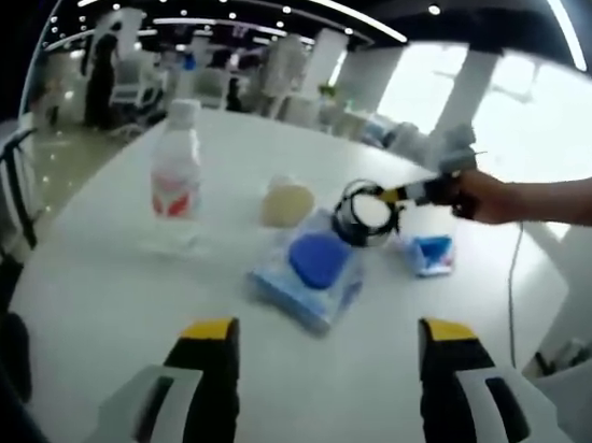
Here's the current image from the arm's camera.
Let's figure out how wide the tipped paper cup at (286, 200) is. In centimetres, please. 7.4
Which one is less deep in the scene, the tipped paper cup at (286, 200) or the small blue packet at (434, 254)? tipped paper cup
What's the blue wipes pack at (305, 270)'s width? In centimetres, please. 12.6
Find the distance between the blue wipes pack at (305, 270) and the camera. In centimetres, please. 27.3
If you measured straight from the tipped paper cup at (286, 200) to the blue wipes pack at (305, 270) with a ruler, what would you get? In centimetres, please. 11.3
